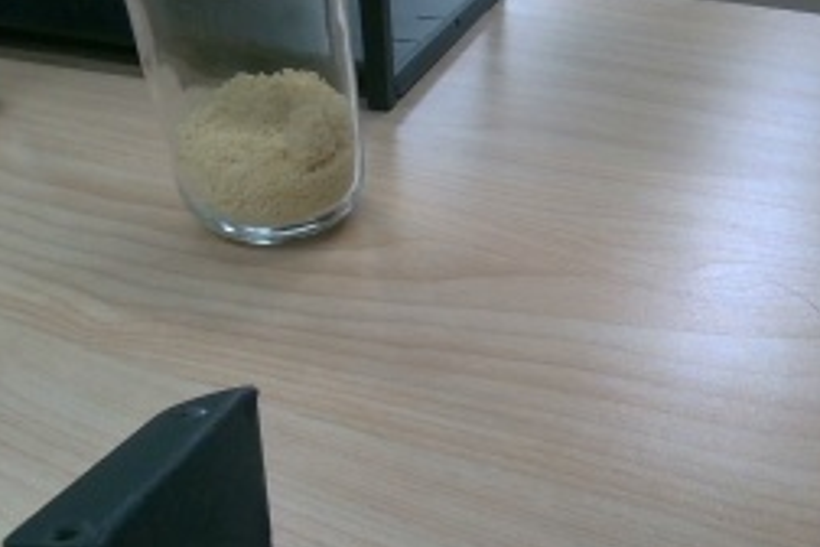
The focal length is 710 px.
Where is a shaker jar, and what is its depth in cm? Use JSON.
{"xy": [242, 43], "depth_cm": 18.6}
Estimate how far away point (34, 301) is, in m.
0.206
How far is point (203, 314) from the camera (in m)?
0.204
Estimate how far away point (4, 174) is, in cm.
26.0
